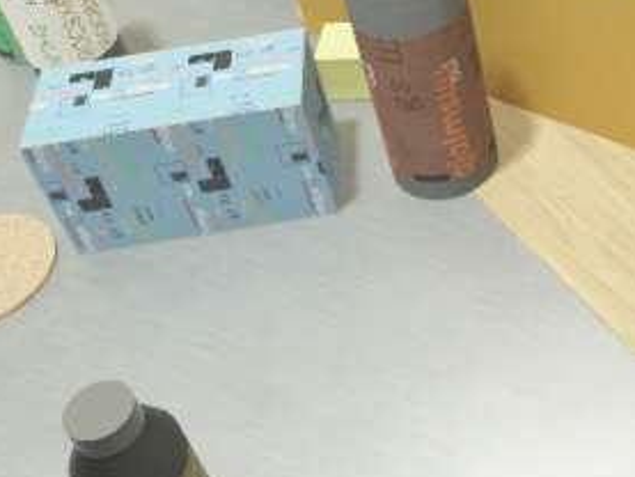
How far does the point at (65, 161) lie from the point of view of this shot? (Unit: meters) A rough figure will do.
0.73
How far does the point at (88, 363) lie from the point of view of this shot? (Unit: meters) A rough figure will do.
0.72
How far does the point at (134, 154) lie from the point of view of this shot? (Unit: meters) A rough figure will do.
0.72
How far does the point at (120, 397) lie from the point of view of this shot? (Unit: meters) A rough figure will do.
0.55
